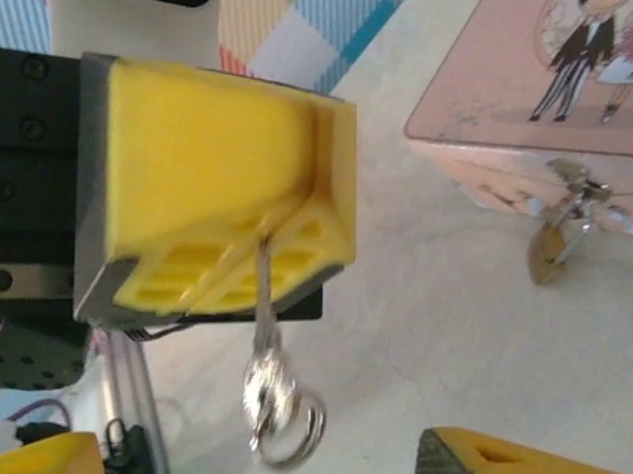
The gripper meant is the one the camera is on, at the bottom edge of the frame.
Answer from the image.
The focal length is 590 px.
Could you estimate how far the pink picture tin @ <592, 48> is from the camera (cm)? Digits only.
29.9
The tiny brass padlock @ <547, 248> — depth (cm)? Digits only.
33.2
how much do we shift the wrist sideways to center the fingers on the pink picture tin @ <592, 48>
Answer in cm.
right by 17.4
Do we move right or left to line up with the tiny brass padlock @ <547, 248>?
right
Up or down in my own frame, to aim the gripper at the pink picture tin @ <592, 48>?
up
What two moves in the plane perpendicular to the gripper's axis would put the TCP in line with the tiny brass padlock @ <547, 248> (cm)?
right by 16.7, down by 7.7
